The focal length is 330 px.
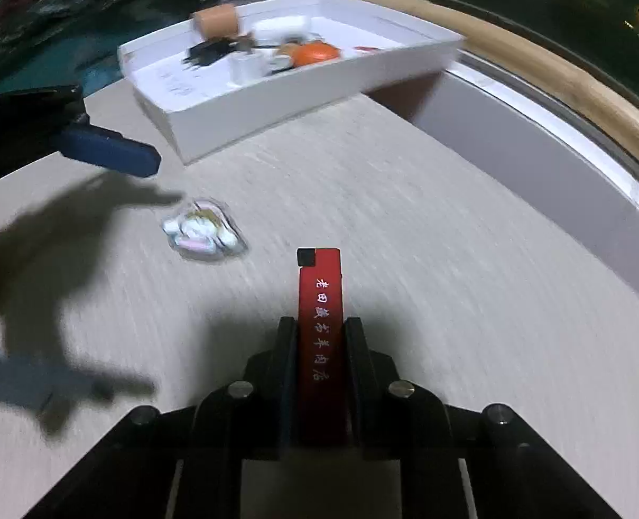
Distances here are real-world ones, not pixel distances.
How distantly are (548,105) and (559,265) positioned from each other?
0.732 feet

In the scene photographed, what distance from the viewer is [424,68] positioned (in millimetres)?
253

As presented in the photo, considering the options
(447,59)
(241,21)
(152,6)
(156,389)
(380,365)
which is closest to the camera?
(380,365)

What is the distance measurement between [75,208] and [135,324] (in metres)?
0.109

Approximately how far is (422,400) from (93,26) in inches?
34.39

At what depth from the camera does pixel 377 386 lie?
0.262 ft

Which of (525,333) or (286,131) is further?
(286,131)

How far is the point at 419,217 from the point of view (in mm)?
161

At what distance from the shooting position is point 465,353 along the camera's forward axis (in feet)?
0.396

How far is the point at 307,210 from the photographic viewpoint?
164 mm

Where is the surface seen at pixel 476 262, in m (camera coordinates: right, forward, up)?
(0.076, 0.145, -0.003)

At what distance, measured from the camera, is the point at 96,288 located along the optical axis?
13.7 centimetres

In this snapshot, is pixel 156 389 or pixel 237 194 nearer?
pixel 156 389

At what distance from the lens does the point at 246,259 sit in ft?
0.484

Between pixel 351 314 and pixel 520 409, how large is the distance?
84mm

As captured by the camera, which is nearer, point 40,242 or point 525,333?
point 525,333

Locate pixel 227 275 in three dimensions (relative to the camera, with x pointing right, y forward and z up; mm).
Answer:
(-41, 143, -8)

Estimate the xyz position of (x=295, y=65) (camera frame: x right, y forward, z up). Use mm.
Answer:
(-20, 234, 159)

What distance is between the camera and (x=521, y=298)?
13.3cm

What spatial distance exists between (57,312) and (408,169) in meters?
0.213

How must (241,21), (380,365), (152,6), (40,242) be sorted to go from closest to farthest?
(380,365) → (40,242) → (241,21) → (152,6)

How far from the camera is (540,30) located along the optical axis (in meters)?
0.244

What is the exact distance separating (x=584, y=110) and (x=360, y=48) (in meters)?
0.249
